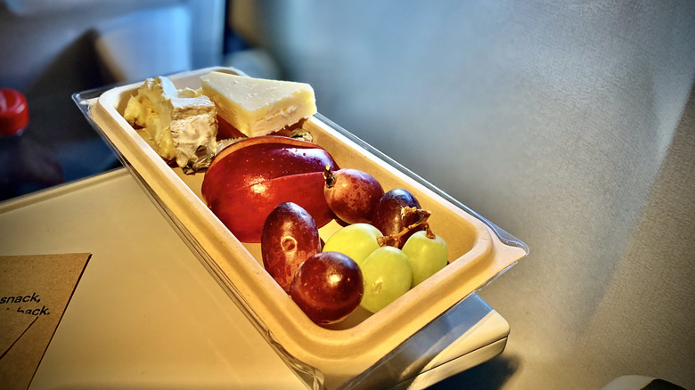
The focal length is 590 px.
Q: How wide does the hand have to open to take the crumbled cheese piece in cm? Leave out the unit.
A: 3.2
Q: Tell which is farther away: the red grape at (x=288, y=241) or the red apple slice at (x=262, y=164).
A: red apple slice
Q: Quick check: width of the red object at (x=266, y=182) in cm? Leave out the unit.
A: 4.1
Q: Width of the red apple slice at (x=262, y=164) greater than 6.5 cm? Yes or no?
A: no
Q: The aged cheddar wedge at (x=258, y=101) — real length in cm? Leave out the unit.
A: 5.2
Q: Tell me if the red grape at (x=288, y=241) would slide into a 4.8 cm opening without touching the sides. Yes or no?
A: yes
Q: Which of the two, the green grape at (x=385, y=277) or the crumbled cheese piece, is further from the camera?
A: crumbled cheese piece
